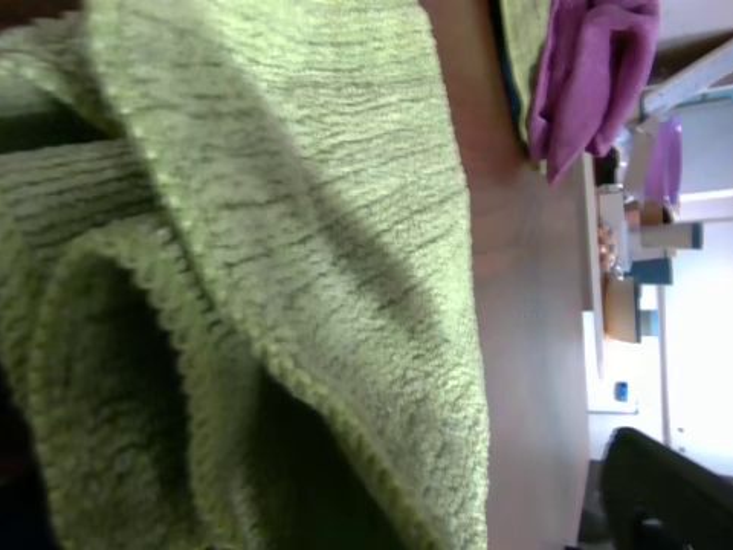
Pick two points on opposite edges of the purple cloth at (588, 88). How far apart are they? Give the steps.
Physical size ≈ 7.8 cm
Edge pixels: (538, 79), (637, 97)
Size in the image = √((637 − 538)² + (97 − 79)²) = 101 px
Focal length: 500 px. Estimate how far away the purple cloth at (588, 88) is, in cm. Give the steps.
Depth = focal length × physical size ÷ size in the image = 500 × 7.8 ÷ 101 = 38.6 cm
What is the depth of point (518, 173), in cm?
43.8
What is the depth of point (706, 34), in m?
1.165
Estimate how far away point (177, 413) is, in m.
0.067
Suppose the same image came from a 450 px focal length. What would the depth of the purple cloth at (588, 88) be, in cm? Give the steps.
Depth = focal length × physical size ÷ size in the image = 450 × 7.8 ÷ 101 = 34.8 cm
